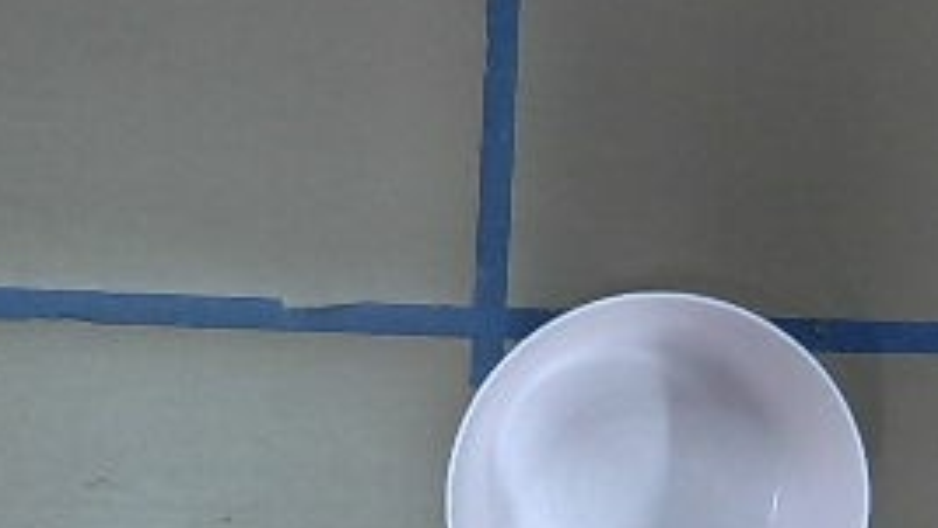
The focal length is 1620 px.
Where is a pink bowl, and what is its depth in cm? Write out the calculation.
Pixel: (663, 494)
Edge pixels: (446, 501), (869, 501)
Apparent size = 869 - 446 = 423 px
Physical size ~ 12.0 cm
Depth = focal length * physical size / apparent size = 1620 * 12.0 / 423 = 46.0 cm
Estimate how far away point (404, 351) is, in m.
0.50
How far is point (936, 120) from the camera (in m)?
0.49
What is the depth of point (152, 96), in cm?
49.3
